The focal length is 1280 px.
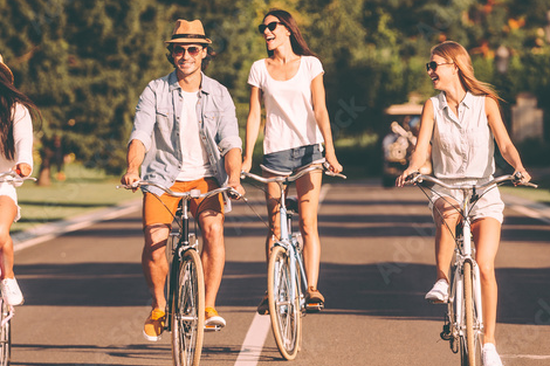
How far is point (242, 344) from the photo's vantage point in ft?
31.8

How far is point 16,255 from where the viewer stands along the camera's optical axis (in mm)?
17927

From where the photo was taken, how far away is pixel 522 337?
10085 mm

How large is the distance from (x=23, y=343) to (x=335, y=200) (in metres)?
22.3

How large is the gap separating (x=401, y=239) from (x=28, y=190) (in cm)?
2007

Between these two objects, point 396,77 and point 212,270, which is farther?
point 396,77

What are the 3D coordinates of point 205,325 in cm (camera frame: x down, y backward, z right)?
(90, -811, -44)

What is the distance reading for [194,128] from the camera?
833 cm

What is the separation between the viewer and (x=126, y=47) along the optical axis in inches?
1456

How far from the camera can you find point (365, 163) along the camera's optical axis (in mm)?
58495

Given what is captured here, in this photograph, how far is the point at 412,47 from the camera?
74950mm

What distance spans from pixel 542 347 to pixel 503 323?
1.26 m

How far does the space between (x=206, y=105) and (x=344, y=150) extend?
2016 inches

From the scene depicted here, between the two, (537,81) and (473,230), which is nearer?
(473,230)

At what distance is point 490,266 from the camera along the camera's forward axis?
818cm

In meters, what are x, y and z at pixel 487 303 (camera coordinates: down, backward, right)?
(0.74, -8.04, 1.30)

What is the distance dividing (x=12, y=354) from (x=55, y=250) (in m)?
9.37

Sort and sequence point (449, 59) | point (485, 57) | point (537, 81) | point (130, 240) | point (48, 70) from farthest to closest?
point (485, 57)
point (537, 81)
point (48, 70)
point (130, 240)
point (449, 59)

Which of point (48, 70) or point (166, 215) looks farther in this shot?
point (48, 70)

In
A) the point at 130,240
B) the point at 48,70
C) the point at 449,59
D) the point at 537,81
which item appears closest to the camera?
the point at 449,59

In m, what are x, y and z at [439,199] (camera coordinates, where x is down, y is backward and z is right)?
(0.11, -8.35, 1.05)

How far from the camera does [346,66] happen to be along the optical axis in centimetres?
6233

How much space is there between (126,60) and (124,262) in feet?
68.3
